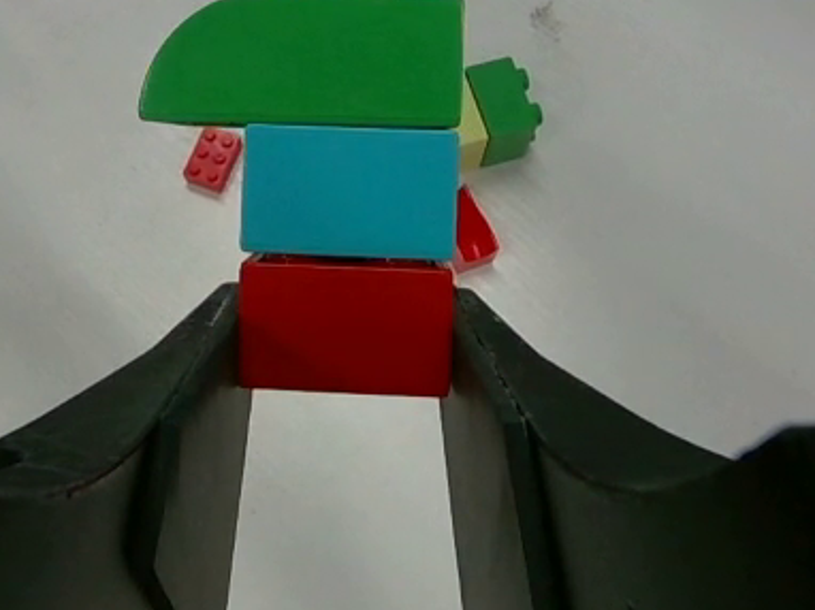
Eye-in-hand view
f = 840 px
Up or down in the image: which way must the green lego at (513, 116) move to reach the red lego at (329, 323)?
Down.

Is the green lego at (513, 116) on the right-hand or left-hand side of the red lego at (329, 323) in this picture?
Right.

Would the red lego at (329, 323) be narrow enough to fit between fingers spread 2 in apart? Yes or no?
Yes.

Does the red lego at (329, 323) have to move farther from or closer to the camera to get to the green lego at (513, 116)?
Farther.

